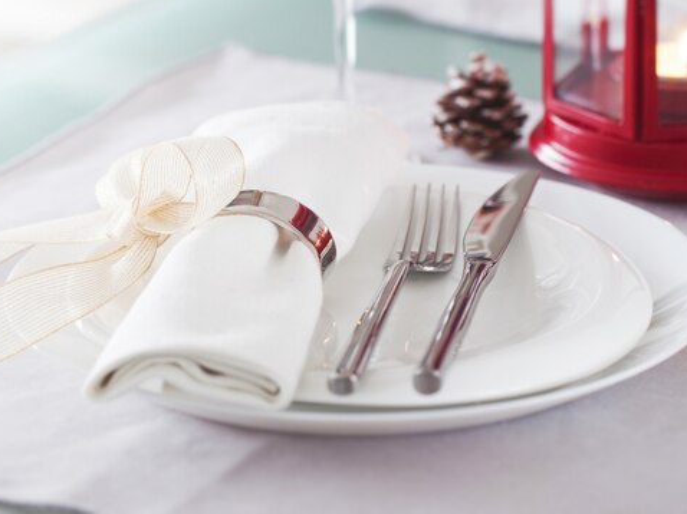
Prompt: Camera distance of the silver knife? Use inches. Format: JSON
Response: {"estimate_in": 32.9}

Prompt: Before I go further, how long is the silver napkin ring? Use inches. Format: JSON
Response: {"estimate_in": 1.9}

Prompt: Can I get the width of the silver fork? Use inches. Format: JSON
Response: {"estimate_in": 1.1}

